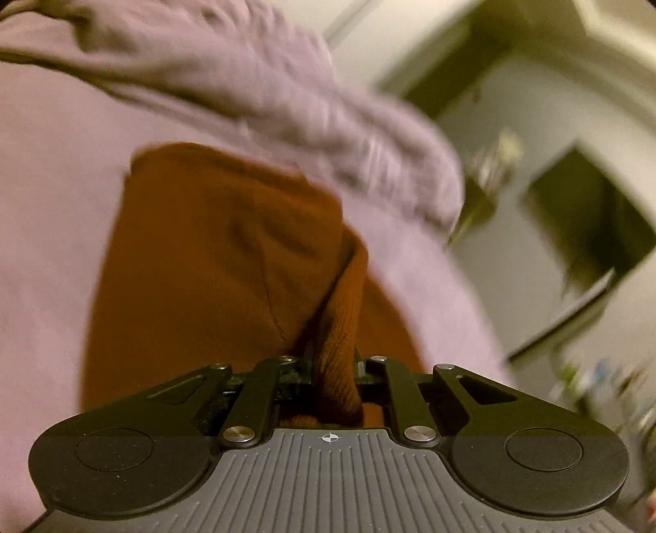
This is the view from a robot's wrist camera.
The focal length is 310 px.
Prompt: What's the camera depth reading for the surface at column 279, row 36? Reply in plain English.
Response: The distance between the lens and the surface at column 279, row 36 is 66 cm.

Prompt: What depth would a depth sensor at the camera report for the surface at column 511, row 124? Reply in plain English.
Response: Measured from the camera, the surface at column 511, row 124 is 217 cm away.

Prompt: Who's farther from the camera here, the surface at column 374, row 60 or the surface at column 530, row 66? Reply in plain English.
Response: Of the surface at column 374, row 60 and the surface at column 530, row 66, the more distant from the viewpoint is the surface at column 530, row 66.

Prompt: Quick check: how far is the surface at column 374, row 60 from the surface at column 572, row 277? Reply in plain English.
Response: A straight line from the surface at column 374, row 60 to the surface at column 572, row 277 would be 198 cm long.

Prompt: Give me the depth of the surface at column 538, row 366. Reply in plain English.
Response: The surface at column 538, row 366 appears at a camera distance of 134 cm.

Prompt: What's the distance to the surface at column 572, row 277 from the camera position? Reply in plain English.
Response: Measured from the camera, the surface at column 572, row 277 is 151 cm away.

